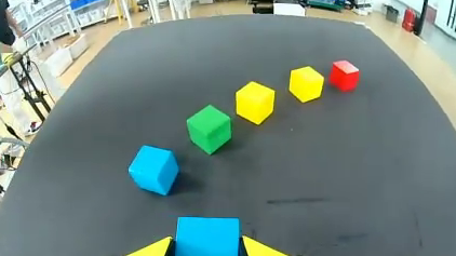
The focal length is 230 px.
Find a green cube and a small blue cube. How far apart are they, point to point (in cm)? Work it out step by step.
Green cube: pixel (209, 126), depth ~ 20.8 cm
Small blue cube: pixel (153, 170), depth ~ 18.2 cm
Difference in the image plane ~ 5.9 cm
Depth difference = 20.8 - 18.2 = 2.6 cm
Straight-line distance = sqrt(difference in the image plane**2 + depth difference**2) = sqrt(5.9**2 + 2.6**2) = 6.4 cm
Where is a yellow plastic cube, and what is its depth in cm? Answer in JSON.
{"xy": [254, 97], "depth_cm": 22.7}
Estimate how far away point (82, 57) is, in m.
2.437
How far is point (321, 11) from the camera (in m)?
2.764
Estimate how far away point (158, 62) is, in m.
0.360
